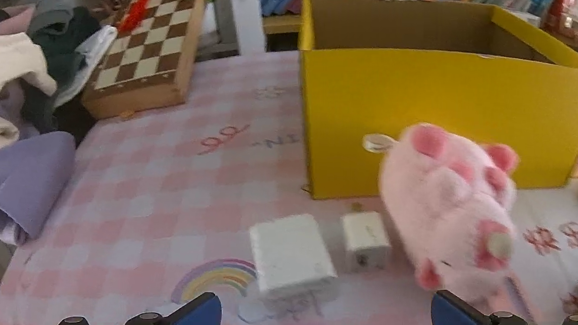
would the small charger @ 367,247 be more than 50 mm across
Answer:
no
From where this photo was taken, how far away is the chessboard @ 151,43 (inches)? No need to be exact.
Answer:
15 in
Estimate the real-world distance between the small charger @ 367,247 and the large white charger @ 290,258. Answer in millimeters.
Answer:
46 mm
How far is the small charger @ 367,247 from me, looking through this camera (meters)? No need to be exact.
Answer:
0.21 m
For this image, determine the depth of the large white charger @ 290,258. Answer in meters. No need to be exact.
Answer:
0.20 m
